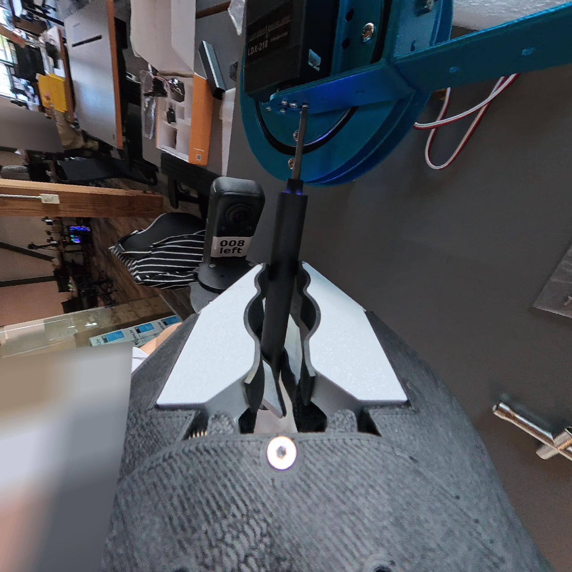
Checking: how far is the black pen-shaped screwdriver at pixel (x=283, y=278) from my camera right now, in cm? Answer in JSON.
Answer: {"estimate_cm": 13.9}
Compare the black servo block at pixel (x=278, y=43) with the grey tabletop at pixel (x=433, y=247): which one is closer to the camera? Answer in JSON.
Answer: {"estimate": "black servo block"}
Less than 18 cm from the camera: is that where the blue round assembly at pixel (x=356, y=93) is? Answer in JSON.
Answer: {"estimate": true}
